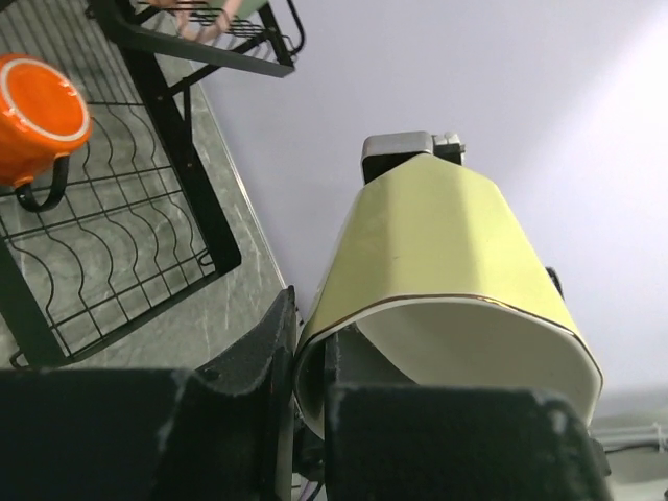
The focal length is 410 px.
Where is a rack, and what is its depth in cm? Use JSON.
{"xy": [138, 237], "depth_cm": 51.6}
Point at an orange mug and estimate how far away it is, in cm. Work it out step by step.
Position in the image: (45, 117)
Opposite edges: (45, 63), (45, 210)
Span in pixels = 210 - 63 = 147 px
Real span ≈ 12.7 cm
Depth = focal length × real span / span in pixels = 410 × 12.7 / 147 = 35.4 cm
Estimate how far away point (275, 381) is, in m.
0.074
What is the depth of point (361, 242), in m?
0.132
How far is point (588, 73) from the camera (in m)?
0.595
